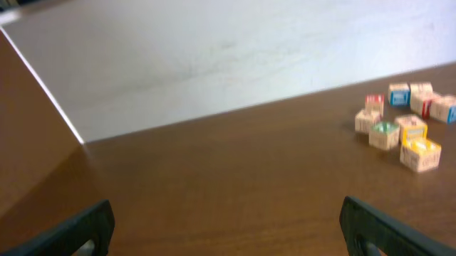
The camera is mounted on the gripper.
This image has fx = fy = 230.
<question>Does the end effector have to travel left to line up with the yellow-faced cube at pixel (414, 126)?
[A] No
[B] Yes</question>
<answer>A</answer>
<question>Left or right: which way must the jaws travel to line up with the block at pixel (420, 150)?
[A] left
[B] right</question>
<answer>B</answer>
<question>how far ahead along the gripper direction is the yellow-faced cube at pixel (414, 126)
[A] 23.3 cm
[B] 15.3 cm
[C] 35.4 cm
[D] 10.1 cm</question>
<answer>A</answer>
